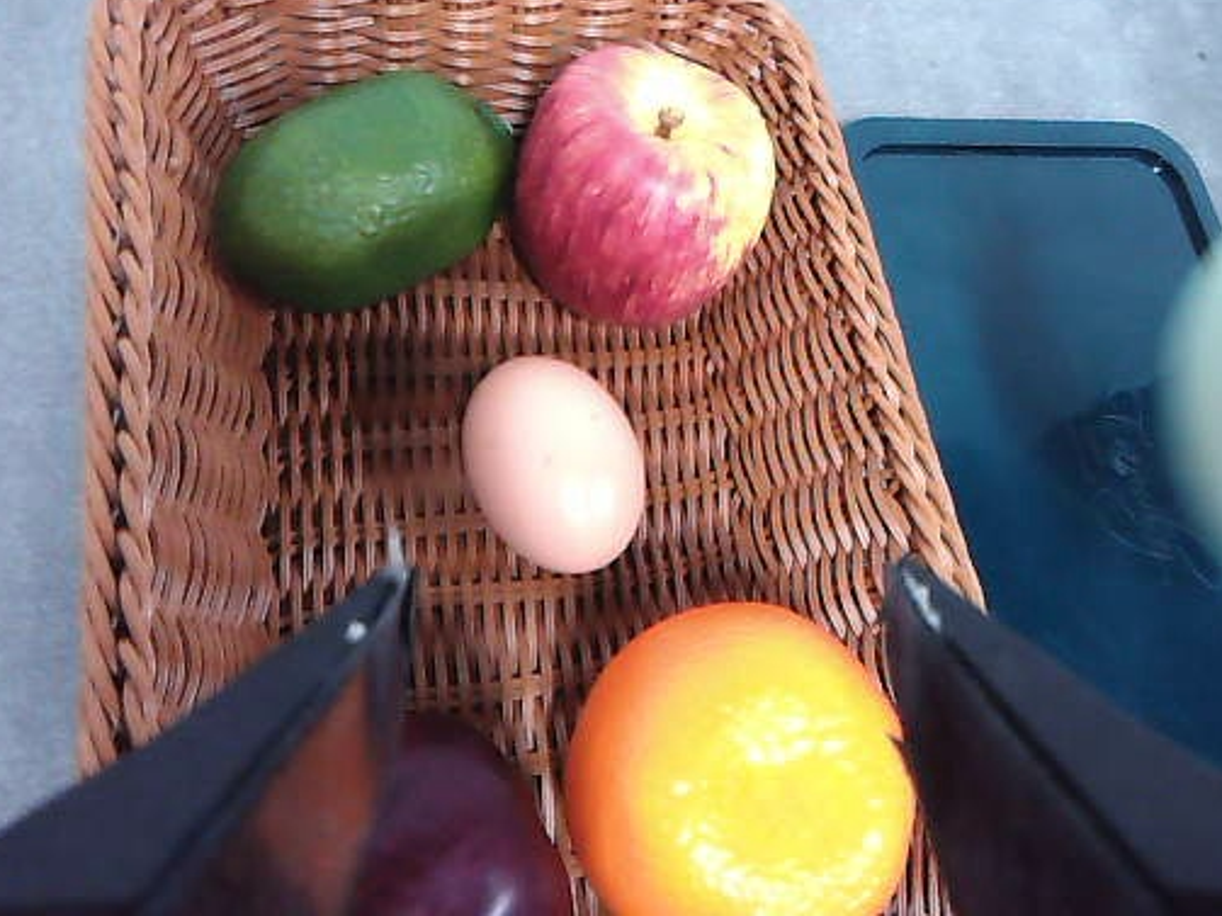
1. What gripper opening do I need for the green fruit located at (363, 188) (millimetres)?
I'd say 53 mm.
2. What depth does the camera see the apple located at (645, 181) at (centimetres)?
Its depth is about 27.8 cm.
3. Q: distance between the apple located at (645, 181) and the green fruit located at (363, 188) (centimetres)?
Roughly 7.0 cm in a straight line.
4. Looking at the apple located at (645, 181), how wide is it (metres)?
Looks like 0.068 m.
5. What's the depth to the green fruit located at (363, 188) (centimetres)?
Its depth is about 27.2 cm.
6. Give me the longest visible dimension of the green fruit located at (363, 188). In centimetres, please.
Probably 8.2 cm.
